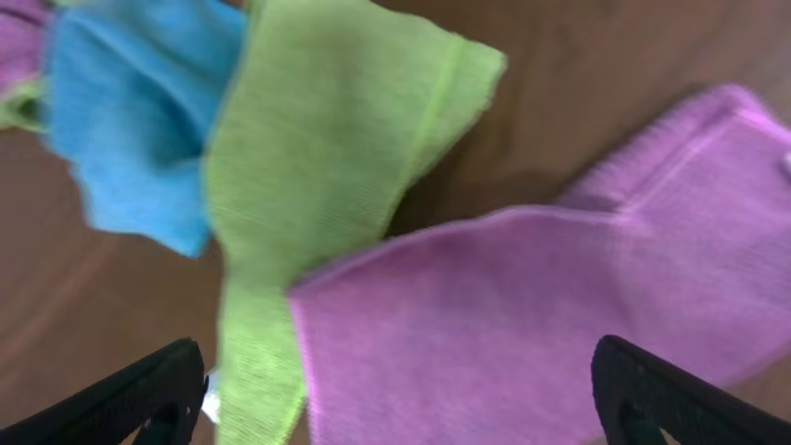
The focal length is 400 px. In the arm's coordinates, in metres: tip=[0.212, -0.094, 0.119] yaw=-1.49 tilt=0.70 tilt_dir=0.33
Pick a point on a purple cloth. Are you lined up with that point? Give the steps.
Purple cloth: pixel (451, 325)
Where the gripper would land, going straight down: (440, 342)
Gap right in the picture ≈ 0.006 m
Gap up in the picture ≈ 0.009 m
Picture right, in the arm's axes = (cos(yaw), sin(yaw)) = (cos(-1.49), sin(-1.49)) = (0.081, -0.997)
Picture up, in the arm's axes = (-sin(yaw), cos(yaw)) = (0.997, 0.081)
Move = gap right * picture right + gap up * picture up = 0.006 * (0.081, -0.997) + 0.009 * (0.997, 0.081) = (0.009, -0.005) m
Goal = tip + move = (0.212, -0.094) + (0.009, -0.005) = (0.221, -0.099) m
Length of the move = sqrt(0.009^2 + (-0.005)^2) = 0.010 m
Lined up (within 0.02 m)? 0.010 < 0.02, so yes
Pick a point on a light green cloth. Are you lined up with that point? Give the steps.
Light green cloth: pixel (363, 88)
Where the gripper would land, going straight down: (440, 342)
Gap right in the picture ≈ -0.033 m
Gap up in the picture ≈ 0.128 m
Picture right, in the arm's axes = (cos(yaw), sin(yaw)) = (cos(-1.49), sin(-1.49)) = (0.081, -0.997)
Picture up, in the arm's axes = (-sin(yaw), cos(yaw)) = (0.997, 0.081)
Move = gap right * picture right + gap up * picture up = -0.033 * (0.081, -0.997) + 0.128 * (0.997, 0.081) = (0.125, 0.043) m
Goal = tip + move = (0.212, -0.094) + (0.125, 0.043) = (0.337, -0.051) m
Length of the move = sqrt(0.125^2 + 0.043^2) = 0.132 m
Lined up (within 0.02 m)? 0.132 >= 0.02, so no
